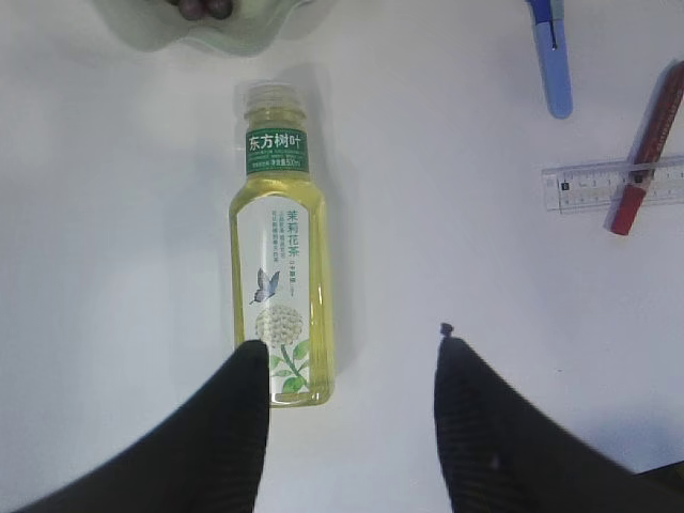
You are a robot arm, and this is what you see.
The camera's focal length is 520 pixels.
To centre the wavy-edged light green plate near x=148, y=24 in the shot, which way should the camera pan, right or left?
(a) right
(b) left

b

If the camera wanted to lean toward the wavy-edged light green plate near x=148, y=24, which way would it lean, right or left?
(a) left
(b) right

a

